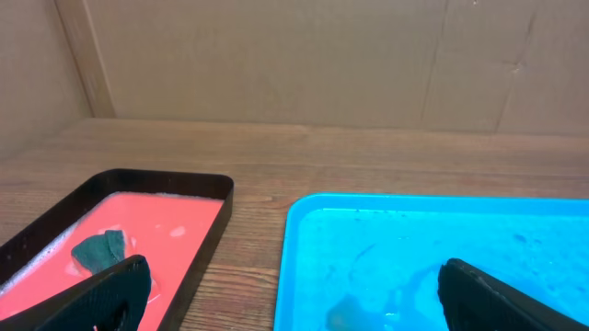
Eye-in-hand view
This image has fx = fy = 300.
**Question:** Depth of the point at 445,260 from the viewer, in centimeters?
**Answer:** Approximately 29.8 centimeters.

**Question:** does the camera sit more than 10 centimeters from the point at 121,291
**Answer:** no

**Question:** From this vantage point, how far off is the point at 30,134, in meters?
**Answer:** The depth is 0.543 meters.

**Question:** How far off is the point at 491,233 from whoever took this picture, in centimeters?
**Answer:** 32.9 centimeters, roughly.

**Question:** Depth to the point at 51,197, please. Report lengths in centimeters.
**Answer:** Roughly 40.0 centimeters from the viewpoint.

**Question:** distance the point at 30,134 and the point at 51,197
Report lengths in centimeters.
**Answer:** approx 23.4 centimeters

